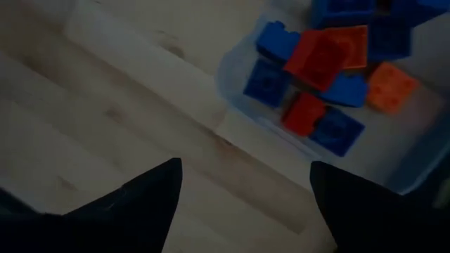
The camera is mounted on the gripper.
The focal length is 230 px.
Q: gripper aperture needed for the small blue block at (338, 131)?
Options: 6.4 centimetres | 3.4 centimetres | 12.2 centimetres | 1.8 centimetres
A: 3.4 centimetres
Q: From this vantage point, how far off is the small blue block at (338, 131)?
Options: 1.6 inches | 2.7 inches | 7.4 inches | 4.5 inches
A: 7.4 inches
